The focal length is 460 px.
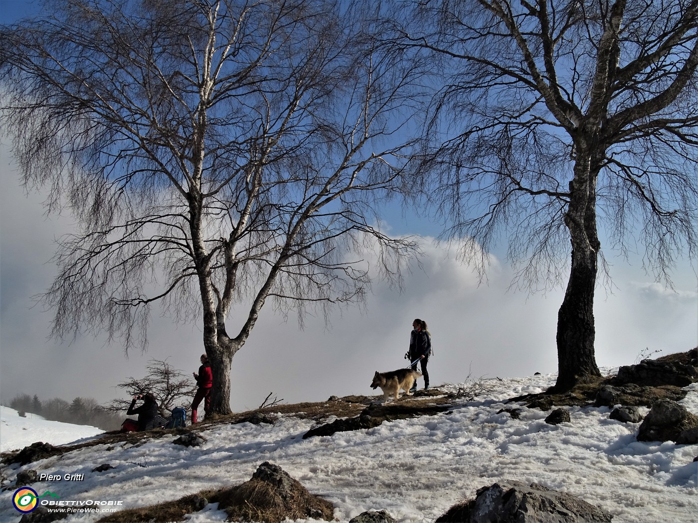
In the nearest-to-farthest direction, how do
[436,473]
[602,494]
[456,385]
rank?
[602,494] < [436,473] < [456,385]

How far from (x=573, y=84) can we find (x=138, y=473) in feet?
30.2

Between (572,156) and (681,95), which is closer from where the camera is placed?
(681,95)

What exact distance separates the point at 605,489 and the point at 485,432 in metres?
2.18

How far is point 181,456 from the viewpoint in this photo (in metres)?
6.26

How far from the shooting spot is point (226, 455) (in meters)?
6.12

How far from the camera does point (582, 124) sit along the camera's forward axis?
756cm

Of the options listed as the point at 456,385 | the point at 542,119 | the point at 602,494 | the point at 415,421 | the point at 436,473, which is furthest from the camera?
the point at 456,385

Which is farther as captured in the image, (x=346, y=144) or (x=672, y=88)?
(x=346, y=144)

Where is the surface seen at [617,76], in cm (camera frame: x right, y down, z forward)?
(421, -290, 718)

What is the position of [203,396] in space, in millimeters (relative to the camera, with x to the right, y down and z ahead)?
(-3363, 3121, 10578)

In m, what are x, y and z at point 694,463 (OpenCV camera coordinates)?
(2.96, 1.73, 3.91)

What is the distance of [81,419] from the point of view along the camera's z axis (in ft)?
94.4

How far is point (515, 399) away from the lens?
7.33m

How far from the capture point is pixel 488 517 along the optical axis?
10.1ft

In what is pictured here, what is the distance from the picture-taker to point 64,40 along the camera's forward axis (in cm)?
863

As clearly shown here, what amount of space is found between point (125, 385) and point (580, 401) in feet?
51.5

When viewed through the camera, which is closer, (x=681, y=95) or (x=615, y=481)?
(x=615, y=481)

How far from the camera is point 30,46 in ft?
27.5

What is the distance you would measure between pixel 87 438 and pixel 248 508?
6.93 metres

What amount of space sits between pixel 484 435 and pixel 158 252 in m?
7.78

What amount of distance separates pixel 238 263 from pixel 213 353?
6.89 ft

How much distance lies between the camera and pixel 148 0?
32.3ft
